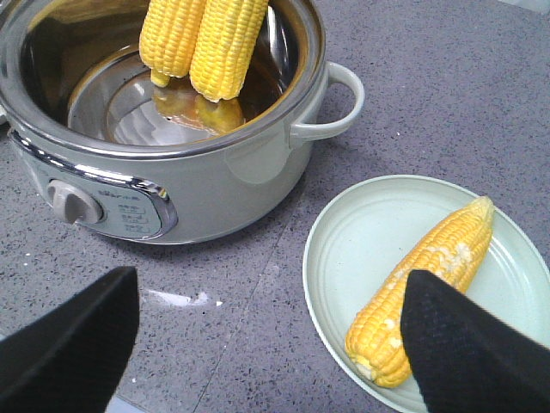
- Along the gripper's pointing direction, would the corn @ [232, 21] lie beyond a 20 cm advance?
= Yep
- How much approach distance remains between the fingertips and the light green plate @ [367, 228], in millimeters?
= 237
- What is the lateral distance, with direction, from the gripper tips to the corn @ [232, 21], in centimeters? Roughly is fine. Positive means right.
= -3
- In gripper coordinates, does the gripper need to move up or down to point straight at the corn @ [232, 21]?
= up
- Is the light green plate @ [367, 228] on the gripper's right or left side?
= right
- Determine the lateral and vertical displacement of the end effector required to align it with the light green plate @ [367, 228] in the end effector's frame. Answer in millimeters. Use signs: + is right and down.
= 83, 94
